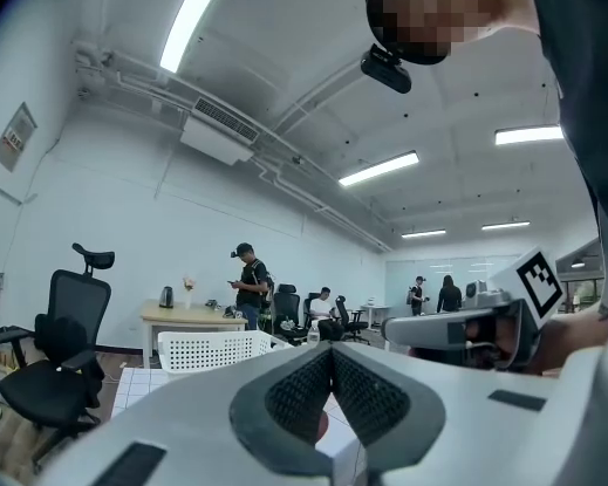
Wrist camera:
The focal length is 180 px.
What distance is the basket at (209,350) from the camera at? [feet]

approximately 1.6ft

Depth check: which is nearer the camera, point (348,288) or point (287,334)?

point (287,334)

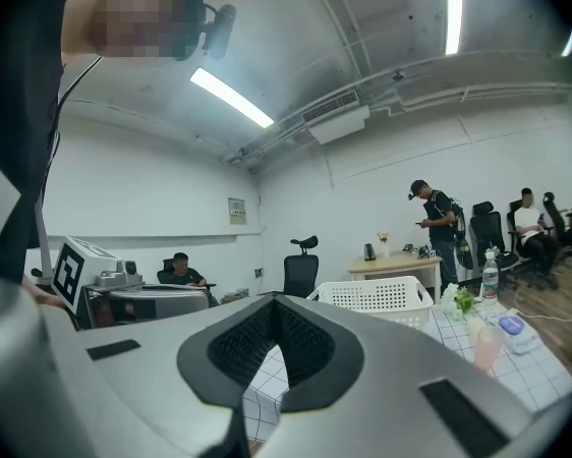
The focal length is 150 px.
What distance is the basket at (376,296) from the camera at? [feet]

approximately 1.7ft

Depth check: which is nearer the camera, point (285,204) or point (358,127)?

point (358,127)

